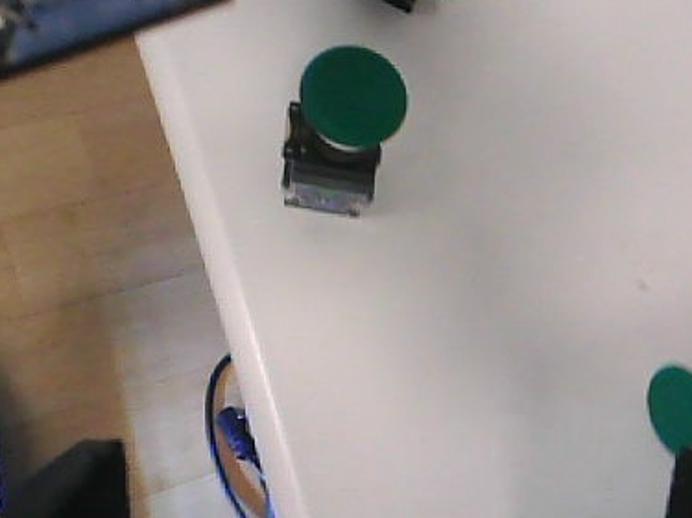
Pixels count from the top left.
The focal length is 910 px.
proximity winner the spot at pixel 593,235 vs the spot at pixel 11,360 - the spot at pixel 593,235
nearer of the spot at pixel 11,137 and the spot at pixel 604,222 - the spot at pixel 604,222
distance from camera to the spot at pixel 392,216 - 38.5 cm
the spot at pixel 622,194 depth from viewpoint - 40.9 cm
the spot at pixel 681,297 distance from lens - 39.7 cm
